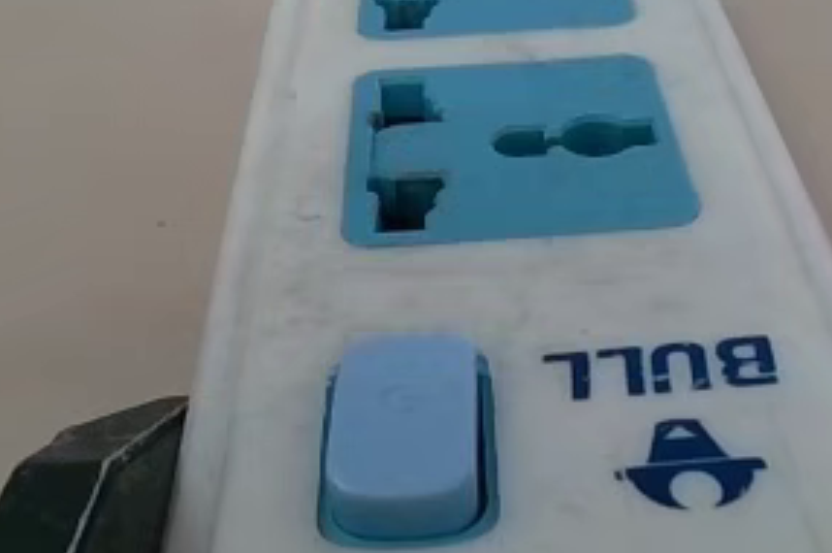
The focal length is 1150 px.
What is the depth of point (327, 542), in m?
0.076
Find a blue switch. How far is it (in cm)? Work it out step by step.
Location: (411, 420)
Edges: (324, 439), (487, 439)
Span in the image = 487 - 324 = 163 px
Actual span ~ 1.1 cm
Distance from the camera = focal length * actual span / span in the image = 1150 * 1.1 / 163 = 7.8 cm
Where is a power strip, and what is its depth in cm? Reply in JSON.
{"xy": [565, 542], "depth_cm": 7.5}
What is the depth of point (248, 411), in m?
0.087
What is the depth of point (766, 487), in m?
0.078
